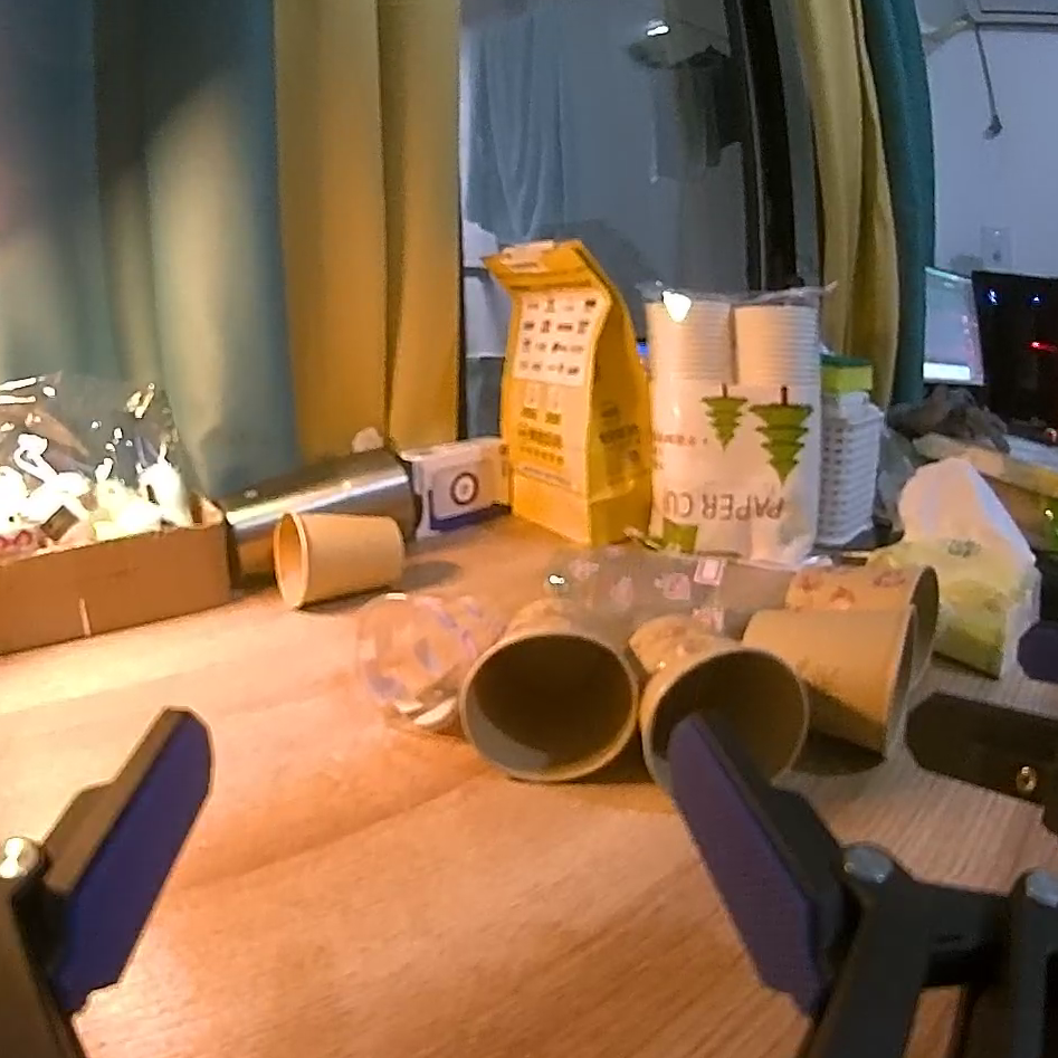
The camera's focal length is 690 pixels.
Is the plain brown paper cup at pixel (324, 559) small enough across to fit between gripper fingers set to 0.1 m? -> yes
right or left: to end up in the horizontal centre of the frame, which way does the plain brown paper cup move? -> right
